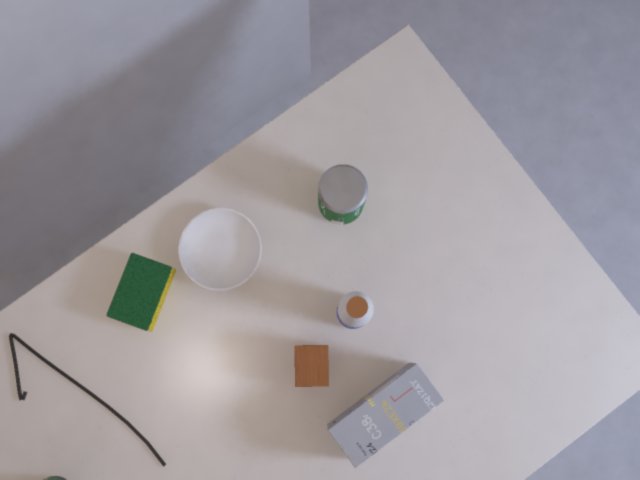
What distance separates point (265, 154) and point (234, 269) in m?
0.194

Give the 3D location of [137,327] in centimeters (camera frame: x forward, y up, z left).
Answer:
(115.8, -13.3, 27.8)

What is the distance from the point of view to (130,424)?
117.0cm

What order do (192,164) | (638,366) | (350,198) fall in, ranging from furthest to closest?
(192,164) → (638,366) → (350,198)

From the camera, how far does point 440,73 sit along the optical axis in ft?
4.126

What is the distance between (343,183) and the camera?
1.118m

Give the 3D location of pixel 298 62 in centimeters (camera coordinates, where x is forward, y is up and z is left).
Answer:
(205.2, 47.9, 5.8)

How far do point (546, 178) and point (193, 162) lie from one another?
100.3cm

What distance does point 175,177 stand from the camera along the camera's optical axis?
215.6cm

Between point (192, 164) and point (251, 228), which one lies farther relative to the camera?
point (192, 164)

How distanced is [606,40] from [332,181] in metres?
1.455

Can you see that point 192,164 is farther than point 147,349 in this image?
Yes

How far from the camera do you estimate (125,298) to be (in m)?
1.164

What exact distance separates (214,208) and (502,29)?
1.343 meters

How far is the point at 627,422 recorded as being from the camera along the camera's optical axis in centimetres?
205.6

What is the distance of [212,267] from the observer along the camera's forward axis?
1.206 m

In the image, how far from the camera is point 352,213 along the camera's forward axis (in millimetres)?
1133

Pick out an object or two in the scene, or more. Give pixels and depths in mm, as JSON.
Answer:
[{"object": "can", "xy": [342, 194], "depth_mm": 1115}, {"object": "bottle", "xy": [354, 310], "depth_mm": 1042}]
